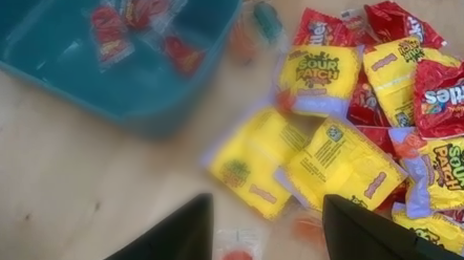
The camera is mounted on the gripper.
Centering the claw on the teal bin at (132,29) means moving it 11cm to the left and 5cm up.
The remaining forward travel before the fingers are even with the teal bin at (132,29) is 24cm.
